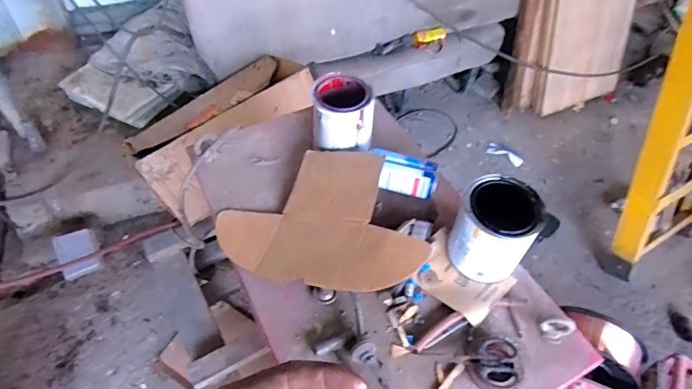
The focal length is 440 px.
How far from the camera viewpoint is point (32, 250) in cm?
171.9

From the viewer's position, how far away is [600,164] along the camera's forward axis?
6.761 feet

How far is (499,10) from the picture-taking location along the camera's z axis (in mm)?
1925

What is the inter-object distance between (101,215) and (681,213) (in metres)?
2.26

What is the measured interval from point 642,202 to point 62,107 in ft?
7.79

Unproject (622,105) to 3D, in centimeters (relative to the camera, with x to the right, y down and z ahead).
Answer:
(146.2, -47.4, 232.7)

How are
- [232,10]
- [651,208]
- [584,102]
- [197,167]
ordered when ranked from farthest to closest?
[584,102] → [232,10] → [651,208] → [197,167]

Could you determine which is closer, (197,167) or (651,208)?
(197,167)

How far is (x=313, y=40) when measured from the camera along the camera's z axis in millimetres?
1695

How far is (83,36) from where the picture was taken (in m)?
2.19

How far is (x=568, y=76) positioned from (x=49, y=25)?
2582mm

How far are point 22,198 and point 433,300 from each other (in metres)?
1.79

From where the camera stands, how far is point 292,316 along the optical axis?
0.64 meters

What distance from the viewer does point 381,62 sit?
1.86 meters

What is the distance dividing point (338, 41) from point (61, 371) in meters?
1.54

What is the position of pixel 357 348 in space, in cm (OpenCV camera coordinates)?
(1.6, 20.7, 58.9)

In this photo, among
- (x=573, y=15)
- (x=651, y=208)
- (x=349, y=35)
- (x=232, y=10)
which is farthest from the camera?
(x=573, y=15)

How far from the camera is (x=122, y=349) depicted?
1510 millimetres

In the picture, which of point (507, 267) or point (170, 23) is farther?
point (170, 23)

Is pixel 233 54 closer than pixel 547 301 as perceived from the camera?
No

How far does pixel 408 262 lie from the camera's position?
630 mm

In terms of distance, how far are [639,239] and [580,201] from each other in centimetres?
41.4

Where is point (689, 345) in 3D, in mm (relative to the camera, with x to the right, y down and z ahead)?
(1217, 534, 1555)
